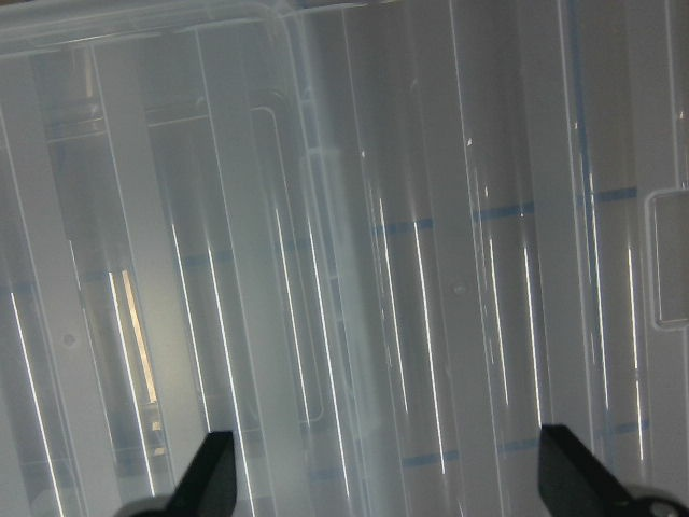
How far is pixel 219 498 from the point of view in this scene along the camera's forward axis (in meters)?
0.13

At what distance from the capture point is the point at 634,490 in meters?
0.33

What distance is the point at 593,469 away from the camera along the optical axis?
118mm

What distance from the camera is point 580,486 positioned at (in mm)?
118

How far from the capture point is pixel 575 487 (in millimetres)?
121

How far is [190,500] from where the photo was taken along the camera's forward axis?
111 mm

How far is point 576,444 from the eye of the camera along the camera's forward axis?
131mm

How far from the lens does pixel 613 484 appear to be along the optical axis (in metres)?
0.11
